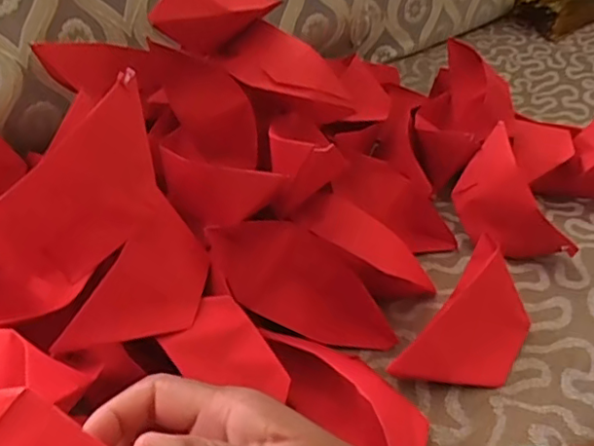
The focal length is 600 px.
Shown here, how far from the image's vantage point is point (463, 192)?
57.2 centimetres

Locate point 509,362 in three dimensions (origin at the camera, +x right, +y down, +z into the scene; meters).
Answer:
(0.163, 0.107, 0.462)

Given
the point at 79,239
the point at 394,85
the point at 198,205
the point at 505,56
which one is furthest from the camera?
the point at 505,56

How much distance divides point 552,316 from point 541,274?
2.01 inches

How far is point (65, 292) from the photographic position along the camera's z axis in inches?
14.91

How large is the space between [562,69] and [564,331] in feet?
1.699

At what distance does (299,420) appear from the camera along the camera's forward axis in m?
0.251

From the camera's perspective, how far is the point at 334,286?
0.474m

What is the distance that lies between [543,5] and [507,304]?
648 mm

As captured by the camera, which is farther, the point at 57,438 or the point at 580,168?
the point at 580,168

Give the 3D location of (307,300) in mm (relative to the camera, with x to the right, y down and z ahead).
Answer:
(8, 62, 482)

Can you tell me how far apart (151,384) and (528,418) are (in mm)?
286

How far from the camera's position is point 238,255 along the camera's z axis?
46.2cm

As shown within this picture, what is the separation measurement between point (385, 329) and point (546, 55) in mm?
625

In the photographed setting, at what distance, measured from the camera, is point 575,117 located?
0.791 meters

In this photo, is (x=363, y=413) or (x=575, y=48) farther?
(x=575, y=48)

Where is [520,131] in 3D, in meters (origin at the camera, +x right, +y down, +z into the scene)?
(0.237, -0.097, 0.642)

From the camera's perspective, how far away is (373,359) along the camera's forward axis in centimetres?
46.3

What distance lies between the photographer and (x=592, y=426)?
17.04 inches

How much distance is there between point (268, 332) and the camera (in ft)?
1.439

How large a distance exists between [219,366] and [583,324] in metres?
0.311

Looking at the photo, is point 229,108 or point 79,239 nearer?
point 79,239

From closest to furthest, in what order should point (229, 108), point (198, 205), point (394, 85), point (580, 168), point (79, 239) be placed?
point (79, 239), point (198, 205), point (229, 108), point (580, 168), point (394, 85)
